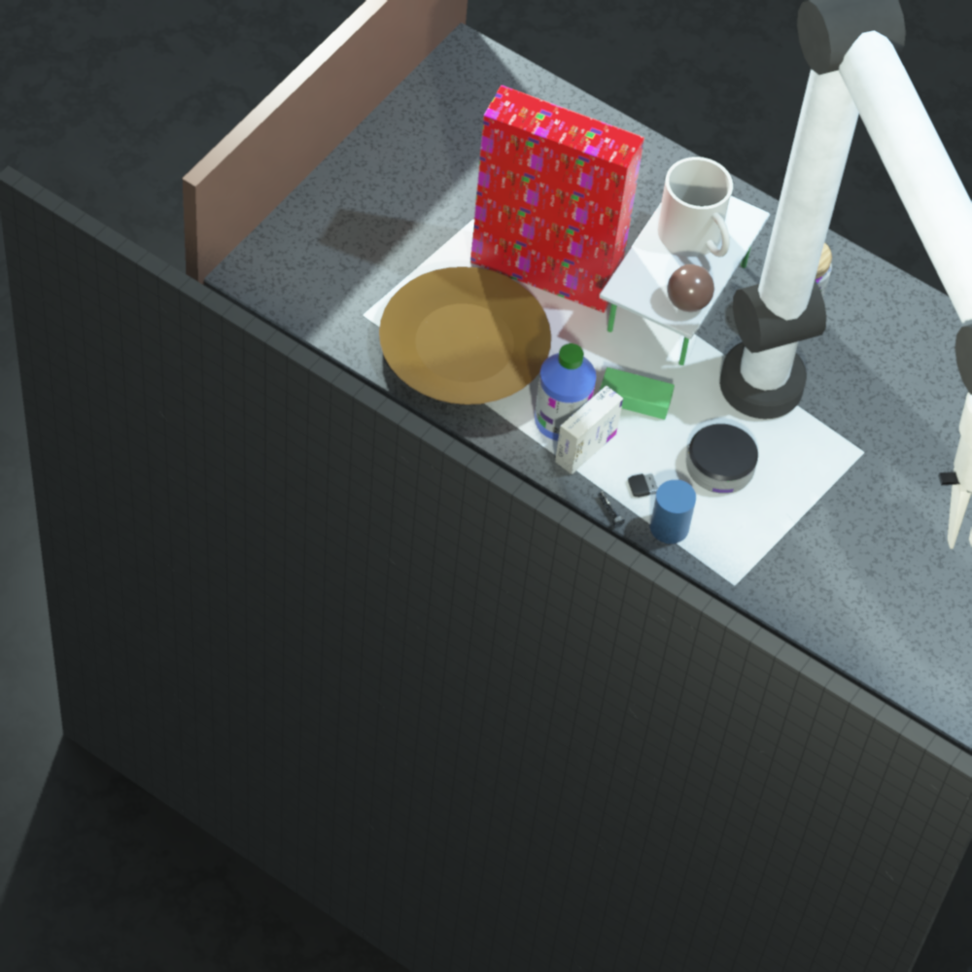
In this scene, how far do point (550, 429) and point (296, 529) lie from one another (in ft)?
1.377

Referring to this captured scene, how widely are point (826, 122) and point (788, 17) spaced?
1.884 metres

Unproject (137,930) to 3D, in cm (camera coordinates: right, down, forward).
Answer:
(-47.5, 60.6, 382.9)

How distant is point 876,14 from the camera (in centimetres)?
292.9

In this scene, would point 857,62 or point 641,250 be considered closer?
point 857,62

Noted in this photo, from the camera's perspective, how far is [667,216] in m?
3.454

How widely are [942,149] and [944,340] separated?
694 mm

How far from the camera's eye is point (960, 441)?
293.4 centimetres

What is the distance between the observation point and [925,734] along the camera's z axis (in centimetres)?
268.0

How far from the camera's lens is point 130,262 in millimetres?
2944

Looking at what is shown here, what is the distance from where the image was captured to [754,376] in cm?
343.4

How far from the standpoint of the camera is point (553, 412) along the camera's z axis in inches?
133.22

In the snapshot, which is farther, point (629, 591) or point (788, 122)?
point (788, 122)

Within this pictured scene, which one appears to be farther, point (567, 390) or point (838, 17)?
point (567, 390)

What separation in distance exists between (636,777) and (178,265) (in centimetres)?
170.3

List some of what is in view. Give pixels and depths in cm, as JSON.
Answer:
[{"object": "can", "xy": [722, 458], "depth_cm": 338.6}, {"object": "ball", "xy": [690, 288], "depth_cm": 339.4}]

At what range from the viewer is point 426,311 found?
3.519 m

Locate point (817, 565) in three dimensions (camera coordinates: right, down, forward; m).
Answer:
(0.396, 0.094, 3.351)
